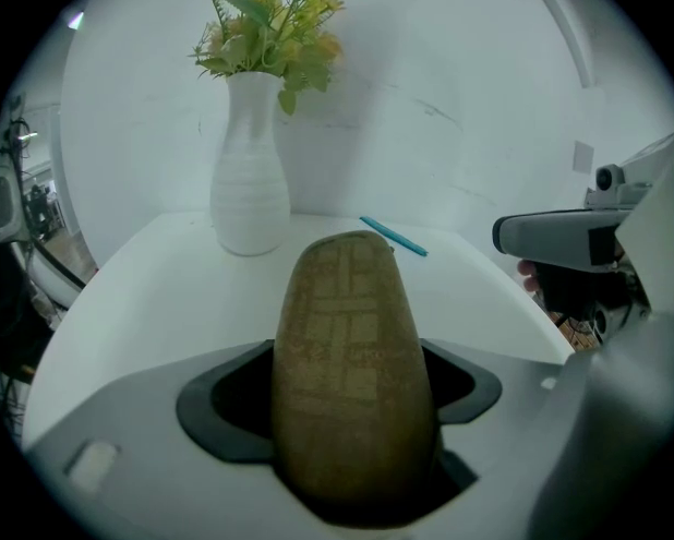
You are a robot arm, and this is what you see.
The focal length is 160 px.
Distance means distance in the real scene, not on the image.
<question>Tell me the distance between the spot at pixel (305, 205) and the spot at pixel (333, 158).</question>
<answer>10.5cm</answer>
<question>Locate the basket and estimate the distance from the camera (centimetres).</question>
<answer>No basket in view, so I can't say.</answer>
<question>How much distance separates the camera from the spot at pixel (390, 180)?</question>
<answer>31.7cm</answer>
